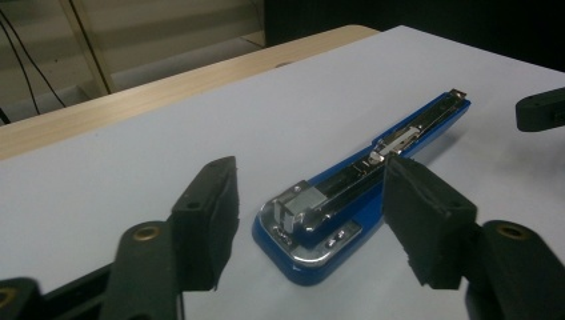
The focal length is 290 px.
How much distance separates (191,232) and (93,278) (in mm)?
23

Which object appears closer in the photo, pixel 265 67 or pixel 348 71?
pixel 348 71

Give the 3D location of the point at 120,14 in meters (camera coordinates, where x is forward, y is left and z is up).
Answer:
(1.175, 0.665, 0.599)

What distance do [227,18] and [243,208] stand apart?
1532 mm

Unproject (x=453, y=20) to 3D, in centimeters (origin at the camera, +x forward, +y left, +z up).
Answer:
(70.9, -42.3, 34.5)

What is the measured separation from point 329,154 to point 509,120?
7.99 inches

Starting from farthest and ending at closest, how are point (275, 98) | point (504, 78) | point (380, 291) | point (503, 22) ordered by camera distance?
point (503, 22) > point (504, 78) > point (275, 98) > point (380, 291)

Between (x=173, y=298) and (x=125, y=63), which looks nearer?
(x=173, y=298)

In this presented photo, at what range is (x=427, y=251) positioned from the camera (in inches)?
2.88

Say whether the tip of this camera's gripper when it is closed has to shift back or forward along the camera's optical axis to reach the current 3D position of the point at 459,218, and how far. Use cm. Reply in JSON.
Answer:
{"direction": "back", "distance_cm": 4.8}

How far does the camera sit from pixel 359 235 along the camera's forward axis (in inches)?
7.02

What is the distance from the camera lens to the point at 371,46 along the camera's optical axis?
17.07 inches

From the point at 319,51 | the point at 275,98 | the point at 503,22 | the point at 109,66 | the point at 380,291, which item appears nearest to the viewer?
the point at 380,291

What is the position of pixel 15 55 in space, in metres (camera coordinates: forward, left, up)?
(0.962, 0.895, 0.351)

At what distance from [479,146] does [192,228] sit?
0.281 m

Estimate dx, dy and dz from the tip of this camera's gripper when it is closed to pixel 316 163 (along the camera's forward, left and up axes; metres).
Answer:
(0.127, -0.018, 0.005)

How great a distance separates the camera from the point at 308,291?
162 millimetres

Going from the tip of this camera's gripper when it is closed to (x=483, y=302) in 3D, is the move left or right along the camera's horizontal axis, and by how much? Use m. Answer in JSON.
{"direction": "right", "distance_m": 0.033}

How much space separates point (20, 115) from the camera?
1067 millimetres

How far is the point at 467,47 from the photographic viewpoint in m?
0.441

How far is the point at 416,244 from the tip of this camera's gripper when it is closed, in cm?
4.7

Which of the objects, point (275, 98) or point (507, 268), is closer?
point (507, 268)

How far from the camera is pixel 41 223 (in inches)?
7.47

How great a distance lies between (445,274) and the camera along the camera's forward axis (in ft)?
0.233

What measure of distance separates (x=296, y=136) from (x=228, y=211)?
0.600 feet

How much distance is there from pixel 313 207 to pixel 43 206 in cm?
18.8

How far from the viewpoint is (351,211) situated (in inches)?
7.26
